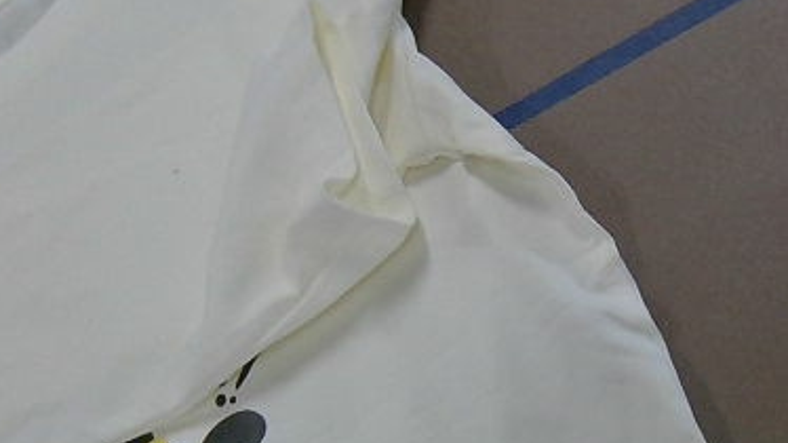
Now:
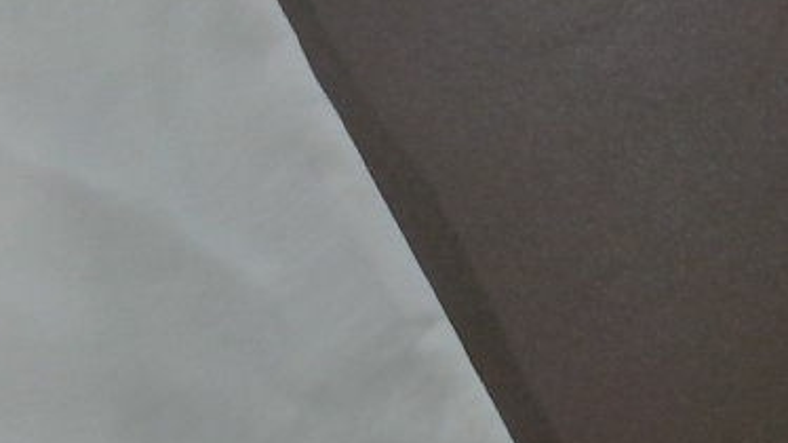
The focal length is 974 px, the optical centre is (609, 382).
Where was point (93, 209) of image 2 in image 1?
out of view
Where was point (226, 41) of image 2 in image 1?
out of view
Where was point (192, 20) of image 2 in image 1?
out of view
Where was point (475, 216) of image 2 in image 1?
out of view
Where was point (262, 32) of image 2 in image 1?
out of view
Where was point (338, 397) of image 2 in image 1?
out of view
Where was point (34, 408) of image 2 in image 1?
out of view
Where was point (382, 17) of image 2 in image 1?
out of view
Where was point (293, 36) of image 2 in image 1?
out of view
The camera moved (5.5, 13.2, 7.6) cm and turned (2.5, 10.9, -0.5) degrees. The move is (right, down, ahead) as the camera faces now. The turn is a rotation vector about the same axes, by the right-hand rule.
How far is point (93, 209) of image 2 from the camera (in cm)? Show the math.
Match in image 1: out of view, so can't triangulate
Estimated depth ≈ 21.9 cm
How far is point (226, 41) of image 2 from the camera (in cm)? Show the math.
Match in image 1: out of view, so can't triangulate
Estimated depth ≈ 22.8 cm
